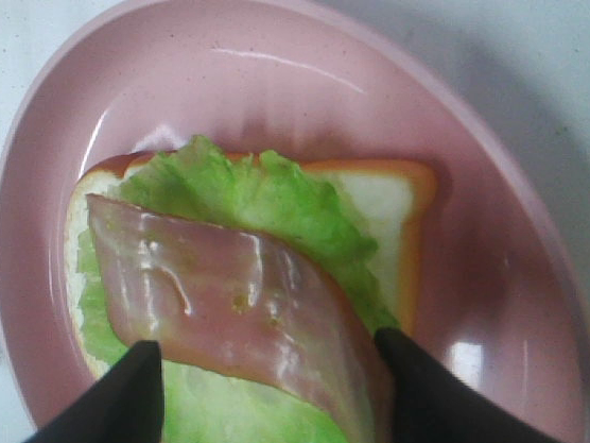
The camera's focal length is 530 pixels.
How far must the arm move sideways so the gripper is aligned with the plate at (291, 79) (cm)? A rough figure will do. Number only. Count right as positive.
1
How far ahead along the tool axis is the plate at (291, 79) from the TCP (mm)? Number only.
64
